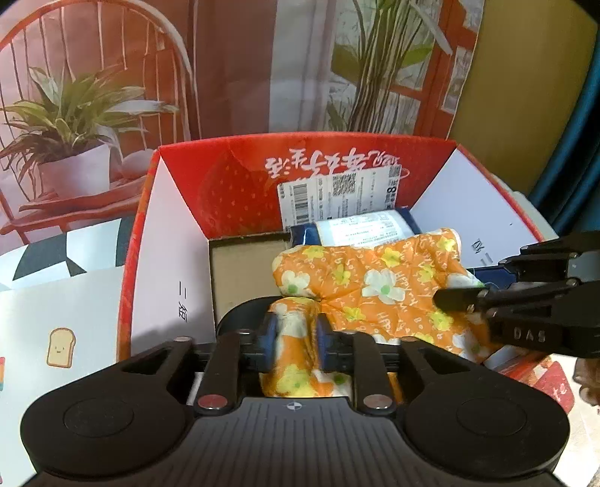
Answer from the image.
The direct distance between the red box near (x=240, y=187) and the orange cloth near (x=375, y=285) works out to 14.4 centimeters.
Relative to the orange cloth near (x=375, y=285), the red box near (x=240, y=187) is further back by 3.8 centimeters.
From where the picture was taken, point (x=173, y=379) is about 6.8 centimeters away.
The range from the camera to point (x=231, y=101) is 36.4 centimeters.
